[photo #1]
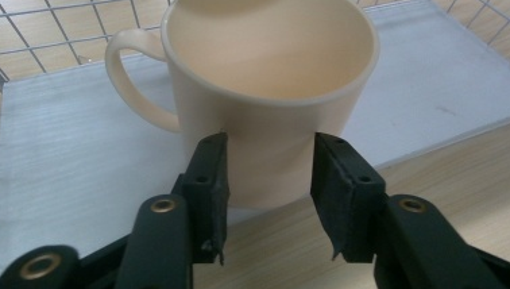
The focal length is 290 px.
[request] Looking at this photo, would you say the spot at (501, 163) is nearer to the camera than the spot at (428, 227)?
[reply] No.
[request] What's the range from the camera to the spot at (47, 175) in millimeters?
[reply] 166
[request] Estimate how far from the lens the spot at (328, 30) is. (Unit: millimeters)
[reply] 158
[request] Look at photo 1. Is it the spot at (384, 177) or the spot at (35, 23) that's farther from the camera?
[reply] spot at (35, 23)
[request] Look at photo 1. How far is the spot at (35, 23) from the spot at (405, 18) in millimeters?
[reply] 350
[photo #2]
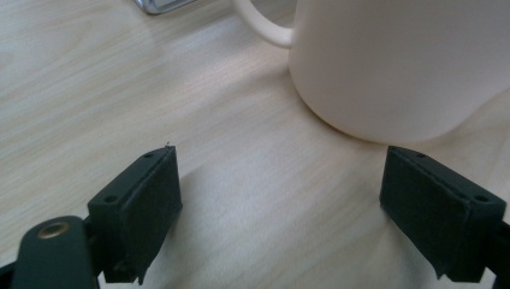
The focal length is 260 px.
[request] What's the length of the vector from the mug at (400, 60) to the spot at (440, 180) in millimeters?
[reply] 35
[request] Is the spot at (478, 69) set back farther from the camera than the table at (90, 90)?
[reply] No.
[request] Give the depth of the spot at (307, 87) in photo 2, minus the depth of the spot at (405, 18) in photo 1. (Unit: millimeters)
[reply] -176
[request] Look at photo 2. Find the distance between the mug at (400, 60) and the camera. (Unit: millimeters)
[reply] 75
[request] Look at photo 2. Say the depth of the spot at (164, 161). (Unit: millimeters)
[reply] 78
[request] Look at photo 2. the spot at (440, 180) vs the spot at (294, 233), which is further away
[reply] spot at (294, 233)
